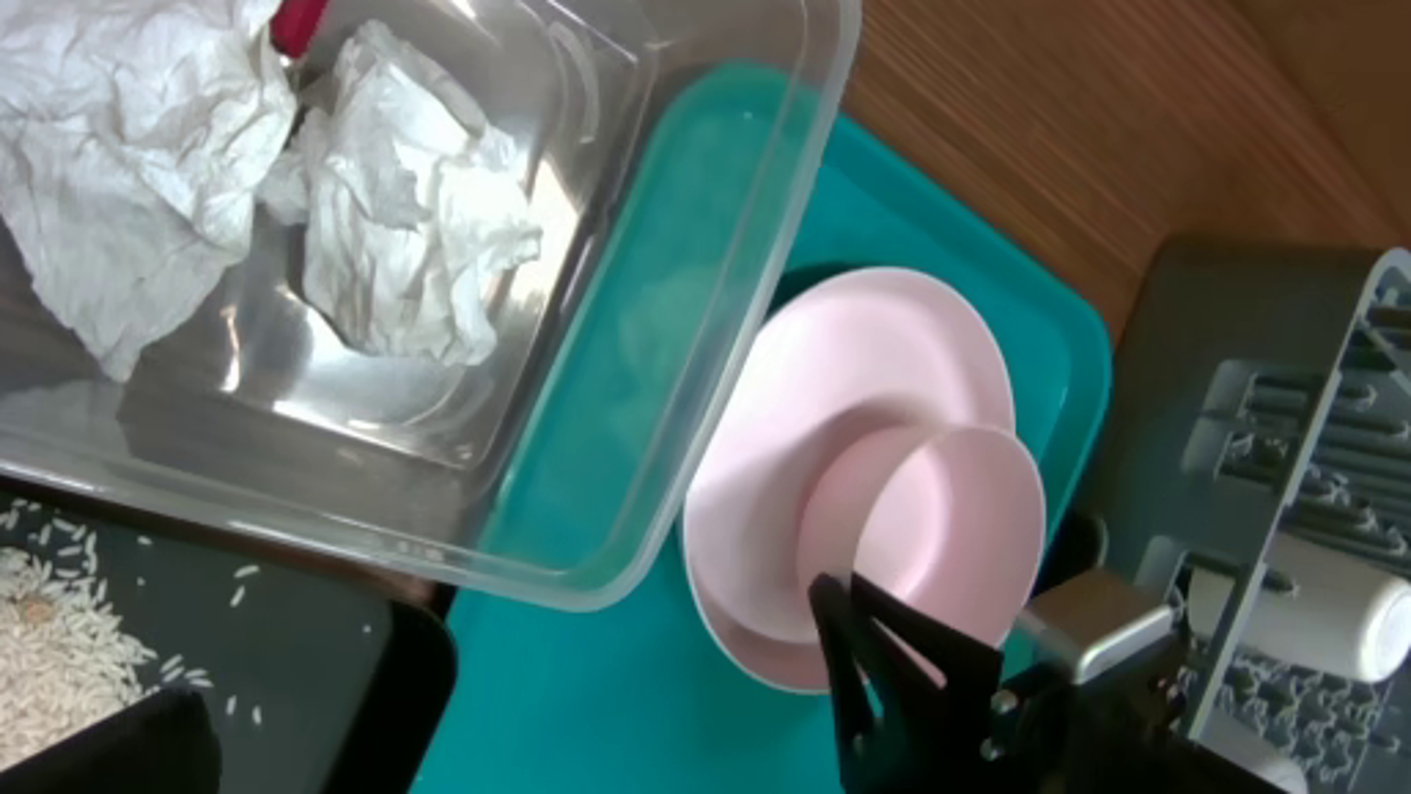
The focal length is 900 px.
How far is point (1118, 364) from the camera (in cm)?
48.9
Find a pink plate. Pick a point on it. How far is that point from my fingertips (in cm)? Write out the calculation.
Where the fingertips would meet: pixel (634, 736), depth ≈ 9.5 cm
Pink plate: pixel (877, 355), depth ≈ 40.1 cm
Ahead = object depth − fingertip depth = 40.1 − 9.5 = 30.6 cm
Right of the fingertips ≈ 10.6 cm
Down from the fingertips ≈ -6.3 cm
Distance = √(ahead² + right² + down²) = √(30.6² + 10.6² + (-6.3)²) = 33.0 cm
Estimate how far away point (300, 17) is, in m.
0.236
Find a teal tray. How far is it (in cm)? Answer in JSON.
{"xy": [627, 789], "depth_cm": 37.6}
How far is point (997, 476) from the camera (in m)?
0.413
